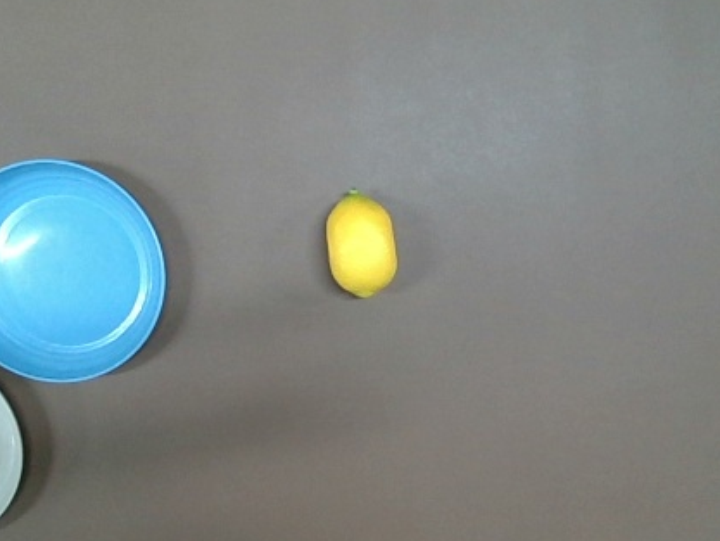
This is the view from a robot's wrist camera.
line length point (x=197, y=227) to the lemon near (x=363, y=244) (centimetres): 16
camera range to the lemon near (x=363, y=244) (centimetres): 56
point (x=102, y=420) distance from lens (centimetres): 63
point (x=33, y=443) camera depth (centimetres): 63
